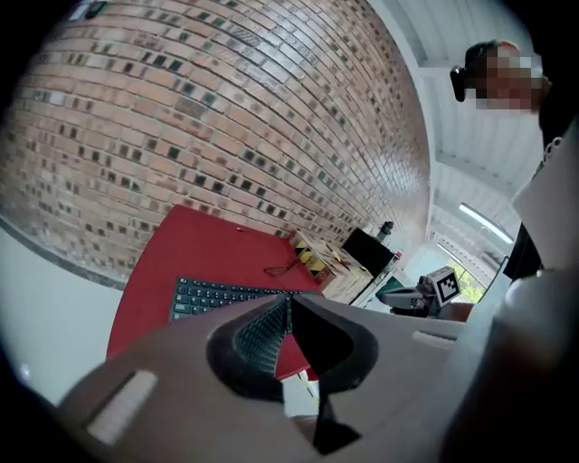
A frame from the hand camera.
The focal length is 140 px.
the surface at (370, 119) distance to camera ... 25 inches
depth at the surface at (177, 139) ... 14 inches
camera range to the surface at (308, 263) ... 27 inches
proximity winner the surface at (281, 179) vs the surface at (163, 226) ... the surface at (163, 226)
